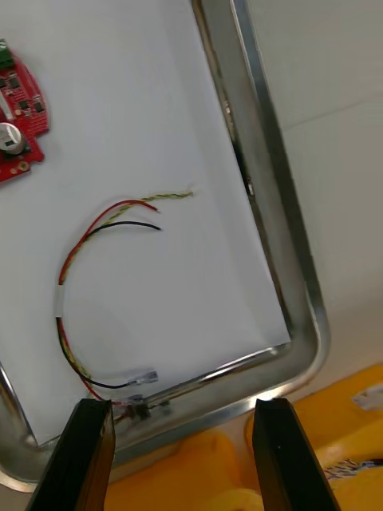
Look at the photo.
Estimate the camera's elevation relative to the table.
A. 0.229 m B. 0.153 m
A
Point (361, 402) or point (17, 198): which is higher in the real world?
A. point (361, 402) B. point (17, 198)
A
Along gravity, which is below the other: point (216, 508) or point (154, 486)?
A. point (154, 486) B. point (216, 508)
A
